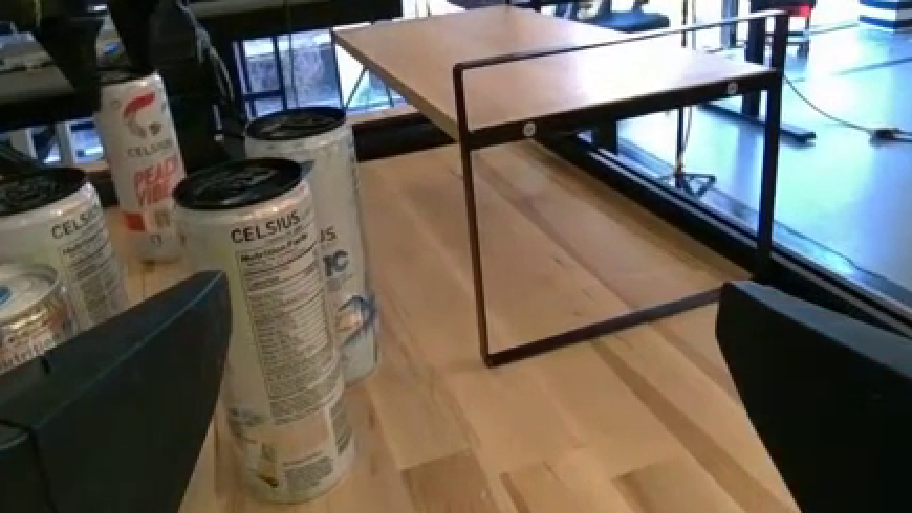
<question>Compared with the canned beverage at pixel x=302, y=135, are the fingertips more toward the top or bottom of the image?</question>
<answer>The fingertips are closer to the bottom edge than the canned beverage at pixel x=302, y=135.</answer>
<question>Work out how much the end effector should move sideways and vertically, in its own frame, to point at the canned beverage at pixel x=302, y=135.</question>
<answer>It's 0.073 metres to the left and 0.039 metres down in the gripper's frame.</answer>
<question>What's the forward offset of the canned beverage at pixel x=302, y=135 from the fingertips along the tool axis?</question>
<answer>0.235 metres more.</answer>
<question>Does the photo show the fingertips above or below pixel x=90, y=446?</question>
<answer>The fingertips appear above pixel x=90, y=446 in the photo.</answer>
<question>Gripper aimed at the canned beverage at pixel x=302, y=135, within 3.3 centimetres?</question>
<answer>No</answer>
